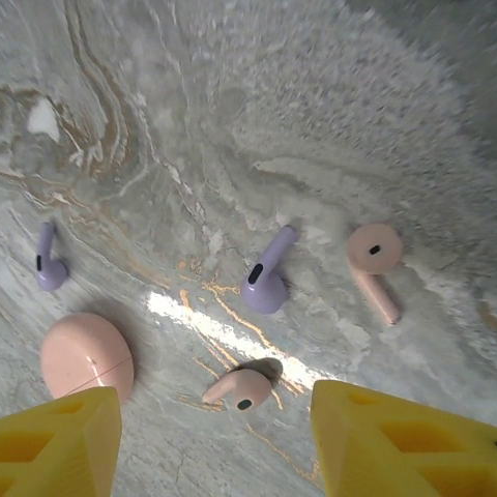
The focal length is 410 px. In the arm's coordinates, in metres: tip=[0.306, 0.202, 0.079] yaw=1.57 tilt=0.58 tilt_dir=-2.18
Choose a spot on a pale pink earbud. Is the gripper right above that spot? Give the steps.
Pale pink earbud: at (249, 385)
Going straight down, the gripper lands at: (294, 324)
Gap right in the picture ≈ -0.014 m
Gap up in the picture ≈ -0.022 m
Picture right, in the arm's axes = (cos(yaw), sin(yaw)) = (cos(1.57), sin(1.57)) = (0.001, 1.000)
Picture up, in the arm's axes = (-sin(yaw), cos(yaw)) = (-1.000, 0.001)
Move = gap right * picture right + gap up * picture up = -0.014 * (0.001, 1.000) + (-0.022) * (-1.000, 0.001) = (0.022, -0.014) m
New position = tip + move = (0.306, 0.202) + (0.022, -0.014) = (0.328, 0.188) m
Distance to move = sqrt(0.022^2 + (-0.014)^2) = 0.026 m
Lined up (within 0.02 m)? 0.026 >= 0.02, so no
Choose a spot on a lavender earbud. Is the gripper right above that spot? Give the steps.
Lavender earbud: at (51, 271)
Going straight down, the gripper lands at: (294, 324)
Gap right in the picture ≈ -0.113 m
Gap up in the picture ≈ 0.015 m
Picture right, in the arm's axes = (cos(yaw), sin(yaw)) = (cos(1.57), sin(1.57)) = (0.001, 1.000)
Picture up, in the arm's axes = (-sin(yaw), cos(yaw)) = (-1.000, 0.001)
Move = gap right * picture right + gap up * picture up = -0.113 * (0.001, 1.000) + 0.015 * (-1.000, 0.001) = (-0.015, -0.113) m
New position = tip + move = (0.306, 0.202) + (-0.015, -0.113) = (0.291, 0.089) m
Distance to move = sqrt((-0.015)^2 + (-0.113)^2) = 0.114 m
Lined up (within 0.02 m)? 0.114 >= 0.02, so no
